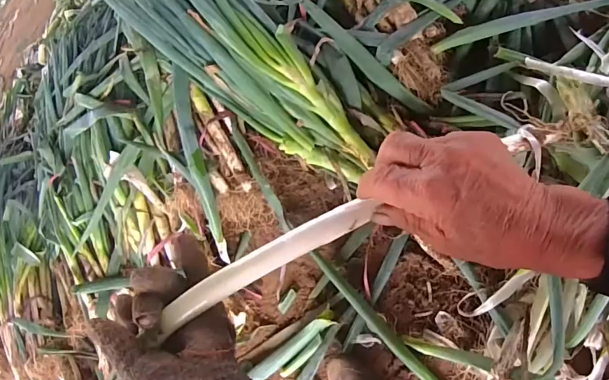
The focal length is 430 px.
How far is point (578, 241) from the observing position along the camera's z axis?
0.661 ft

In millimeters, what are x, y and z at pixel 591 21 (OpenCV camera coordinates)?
(561, -372, 692)

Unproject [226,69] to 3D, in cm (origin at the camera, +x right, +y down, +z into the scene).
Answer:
(-16.1, -23.6, 82.1)

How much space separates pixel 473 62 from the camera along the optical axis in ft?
2.495

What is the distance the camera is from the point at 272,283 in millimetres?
855

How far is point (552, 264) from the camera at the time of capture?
8.05 inches

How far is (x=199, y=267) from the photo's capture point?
29.6cm

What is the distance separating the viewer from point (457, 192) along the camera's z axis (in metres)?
0.222

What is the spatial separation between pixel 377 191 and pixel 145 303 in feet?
0.578

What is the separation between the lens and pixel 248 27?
788 mm

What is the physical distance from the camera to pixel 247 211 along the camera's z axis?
868 mm

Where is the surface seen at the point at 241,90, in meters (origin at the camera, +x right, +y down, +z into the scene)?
(-0.130, -0.194, 0.829)

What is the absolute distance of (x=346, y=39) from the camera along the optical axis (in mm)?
759
